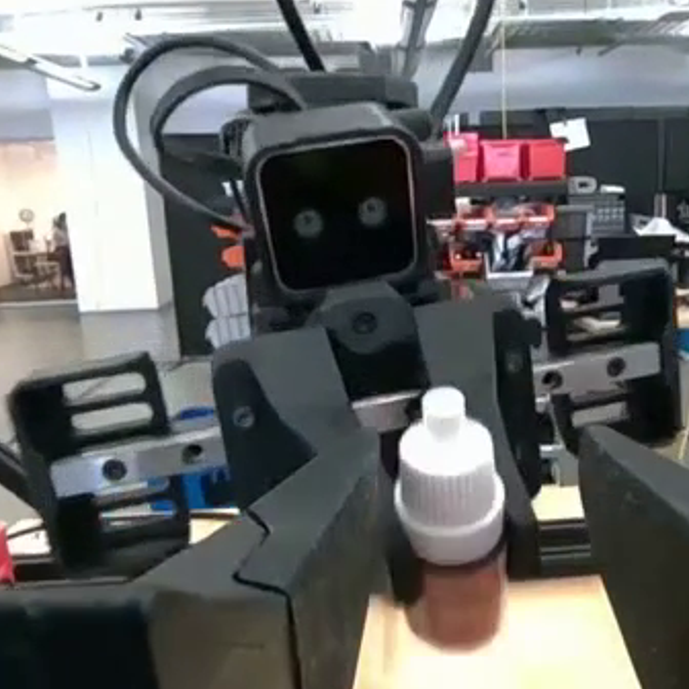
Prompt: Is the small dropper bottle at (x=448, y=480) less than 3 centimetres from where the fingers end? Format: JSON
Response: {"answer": true}

